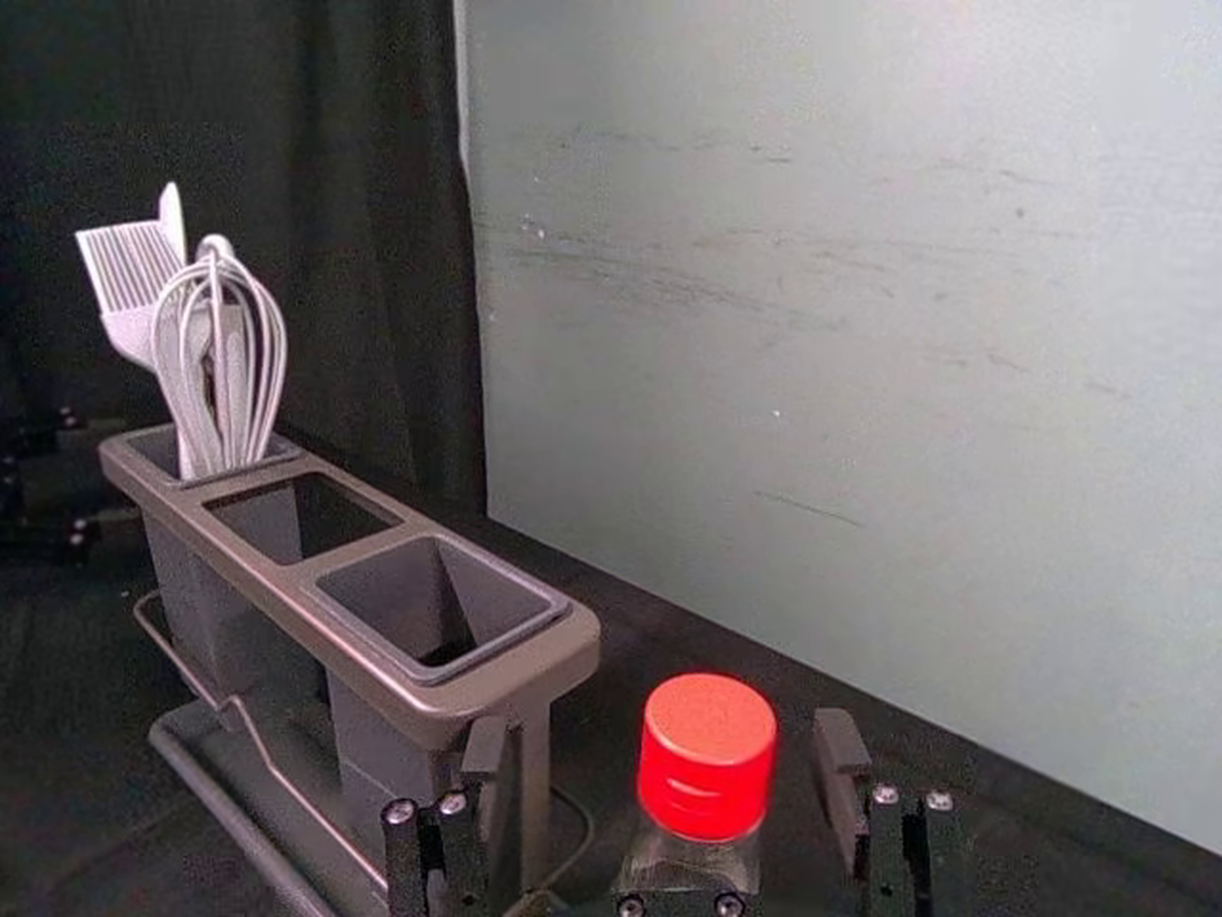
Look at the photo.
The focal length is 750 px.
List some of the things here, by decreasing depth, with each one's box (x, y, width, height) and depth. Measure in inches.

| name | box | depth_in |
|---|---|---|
| white whisk | [151, 235, 135, 243] | 10.6 |
| gray utensil holder | [99, 426, 501, 464] | 9.0 |
| bottle with red cap | [615, 674, 162, 220] | 6.2 |

